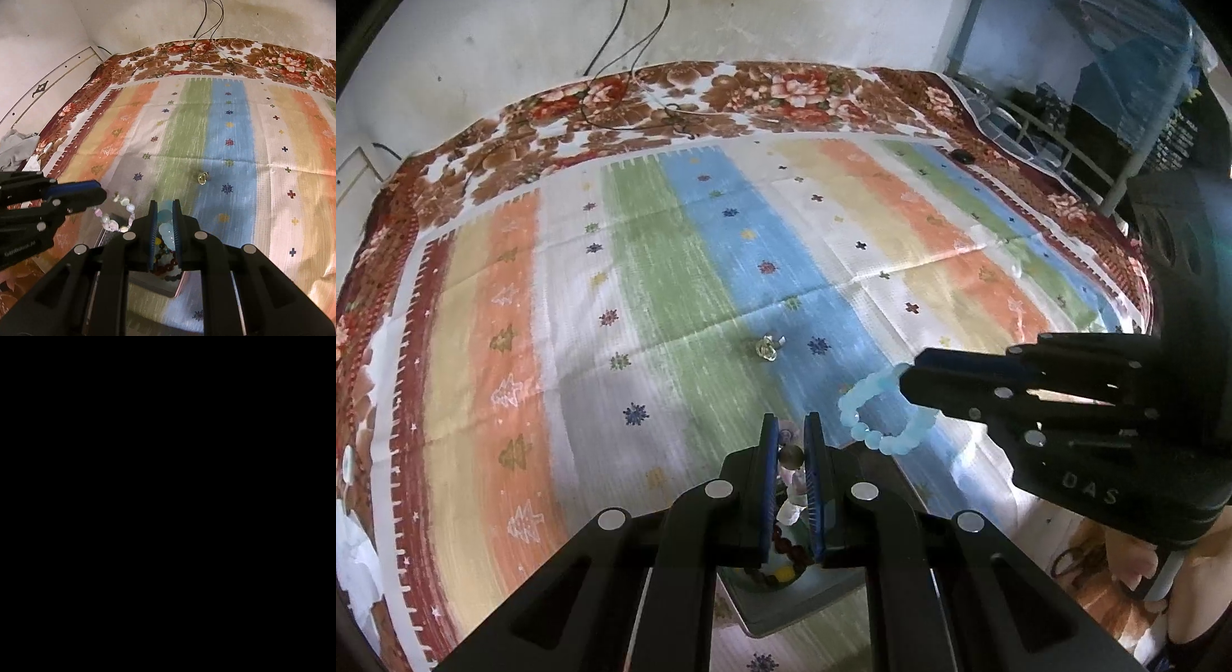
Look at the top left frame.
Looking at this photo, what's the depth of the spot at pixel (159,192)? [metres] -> 0.316
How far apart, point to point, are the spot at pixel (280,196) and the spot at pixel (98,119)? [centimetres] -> 62.0
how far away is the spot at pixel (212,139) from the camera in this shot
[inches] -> 14.2
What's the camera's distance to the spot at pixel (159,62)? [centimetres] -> 73.2
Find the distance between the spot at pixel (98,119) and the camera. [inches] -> 21.7
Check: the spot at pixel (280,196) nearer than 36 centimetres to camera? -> Yes.
